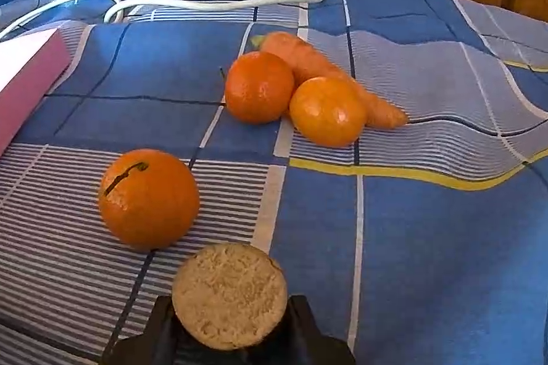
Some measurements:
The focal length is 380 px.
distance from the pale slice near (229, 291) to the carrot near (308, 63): 14.2 centimetres.
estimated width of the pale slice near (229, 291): 3.2 centimetres.
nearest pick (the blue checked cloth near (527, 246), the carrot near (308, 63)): The blue checked cloth.
